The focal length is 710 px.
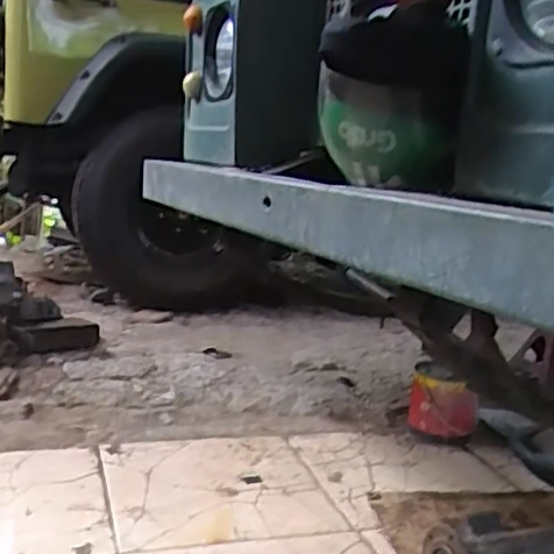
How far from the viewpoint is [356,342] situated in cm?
241.3

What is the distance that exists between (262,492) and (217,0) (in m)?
1.208

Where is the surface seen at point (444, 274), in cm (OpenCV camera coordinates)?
(18.2, -0.3, 76.9)

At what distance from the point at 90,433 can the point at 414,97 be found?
0.987 m

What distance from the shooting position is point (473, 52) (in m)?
0.877

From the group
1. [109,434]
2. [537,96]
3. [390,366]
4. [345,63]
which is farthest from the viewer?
[390,366]

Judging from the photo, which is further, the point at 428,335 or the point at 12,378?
the point at 12,378

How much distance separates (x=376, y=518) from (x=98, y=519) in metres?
0.482

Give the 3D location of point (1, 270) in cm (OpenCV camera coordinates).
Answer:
(-80.8, -1.8, 209.1)

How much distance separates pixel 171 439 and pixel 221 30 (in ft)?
3.252

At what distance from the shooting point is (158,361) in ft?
6.673

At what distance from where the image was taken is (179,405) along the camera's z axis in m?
1.723

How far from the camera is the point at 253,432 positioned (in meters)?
1.563

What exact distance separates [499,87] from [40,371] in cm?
140.0

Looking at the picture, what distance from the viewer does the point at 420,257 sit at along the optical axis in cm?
80.2

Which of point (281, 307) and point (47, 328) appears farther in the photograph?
point (281, 307)

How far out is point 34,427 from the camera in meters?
1.462

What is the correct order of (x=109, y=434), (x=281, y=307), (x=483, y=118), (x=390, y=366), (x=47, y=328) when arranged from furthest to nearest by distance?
(x=281, y=307) → (x=390, y=366) → (x=47, y=328) → (x=109, y=434) → (x=483, y=118)

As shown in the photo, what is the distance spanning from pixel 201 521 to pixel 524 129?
79.0 cm

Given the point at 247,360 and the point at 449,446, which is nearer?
the point at 449,446

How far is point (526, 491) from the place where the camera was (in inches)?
54.23

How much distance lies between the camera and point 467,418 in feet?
5.116

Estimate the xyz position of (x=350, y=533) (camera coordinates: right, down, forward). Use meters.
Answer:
(0.127, 0.439, 1.186)
